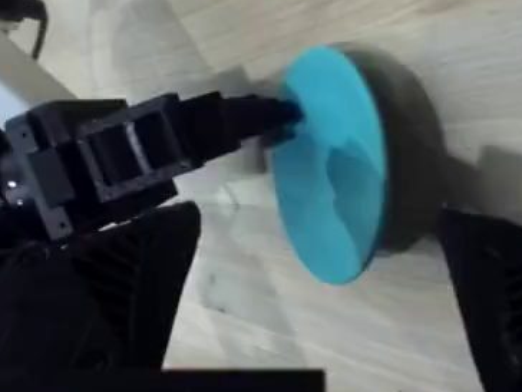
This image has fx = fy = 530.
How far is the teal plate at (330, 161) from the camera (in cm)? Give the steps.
True span: about 11.3 cm
Opposite edges: (329, 48), (329, 282)
Span in the image = 282 - 48 = 234 px
Distance from the camera = focal length * true span / span in the image = 530 * 11.3 / 234 = 25.6 cm
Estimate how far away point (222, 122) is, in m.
0.243
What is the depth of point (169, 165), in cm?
23.4
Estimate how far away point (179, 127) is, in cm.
23.4
